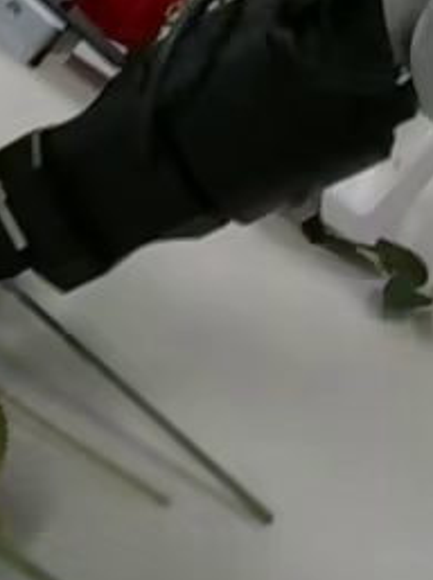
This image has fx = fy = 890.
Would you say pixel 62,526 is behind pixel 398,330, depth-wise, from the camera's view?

no

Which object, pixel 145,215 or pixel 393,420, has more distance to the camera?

My answer is pixel 393,420.

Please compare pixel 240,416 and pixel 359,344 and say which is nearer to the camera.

That's pixel 240,416.

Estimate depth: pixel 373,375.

Pixel 373,375 sits about 55.9 centimetres away.

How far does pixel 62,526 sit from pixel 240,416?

The distance is about 13.3 centimetres.

